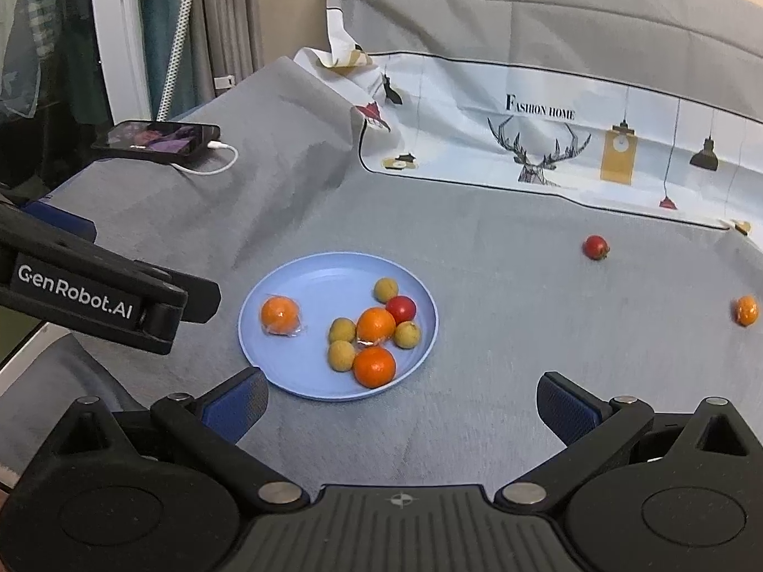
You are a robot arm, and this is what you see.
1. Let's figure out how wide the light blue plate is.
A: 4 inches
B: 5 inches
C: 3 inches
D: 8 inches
D
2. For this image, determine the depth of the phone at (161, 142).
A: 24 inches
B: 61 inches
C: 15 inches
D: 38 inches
C
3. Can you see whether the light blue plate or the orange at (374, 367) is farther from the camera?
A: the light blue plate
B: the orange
A
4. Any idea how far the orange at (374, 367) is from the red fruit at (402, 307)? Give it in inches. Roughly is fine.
3 inches
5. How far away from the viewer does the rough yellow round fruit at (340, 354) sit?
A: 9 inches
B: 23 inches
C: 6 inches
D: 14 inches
D
